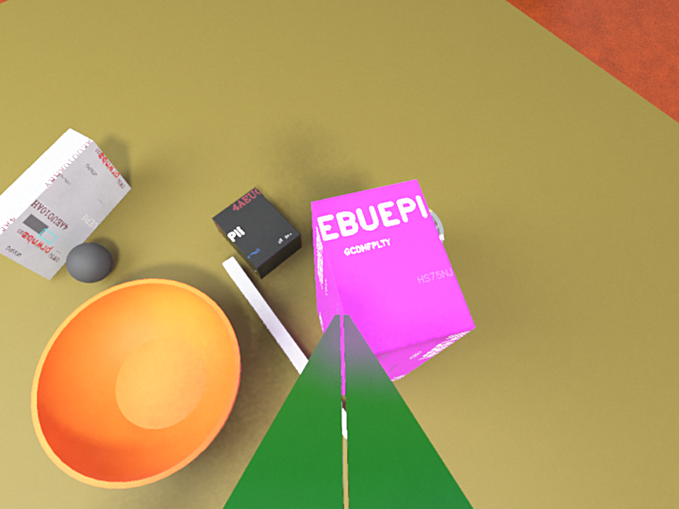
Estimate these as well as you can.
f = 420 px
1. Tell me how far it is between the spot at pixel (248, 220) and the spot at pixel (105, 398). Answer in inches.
about 8.0in
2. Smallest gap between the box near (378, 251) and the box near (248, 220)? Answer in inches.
about 2.4in
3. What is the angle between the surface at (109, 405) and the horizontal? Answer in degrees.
about 35 deg
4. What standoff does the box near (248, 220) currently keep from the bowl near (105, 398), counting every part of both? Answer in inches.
about 2.2in
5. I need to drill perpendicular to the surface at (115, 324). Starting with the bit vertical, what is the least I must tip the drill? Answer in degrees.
about 49 deg
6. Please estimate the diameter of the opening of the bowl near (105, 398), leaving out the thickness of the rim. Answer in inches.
about 6.0in
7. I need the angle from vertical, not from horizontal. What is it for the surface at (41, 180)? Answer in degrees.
about 90 deg
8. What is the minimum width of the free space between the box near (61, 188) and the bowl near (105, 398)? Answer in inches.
about 3.3in
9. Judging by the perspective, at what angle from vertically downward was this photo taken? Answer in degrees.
about 23 deg
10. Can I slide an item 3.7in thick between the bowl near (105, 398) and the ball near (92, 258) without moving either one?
no
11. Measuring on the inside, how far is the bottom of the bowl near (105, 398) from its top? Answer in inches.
about 2.0in
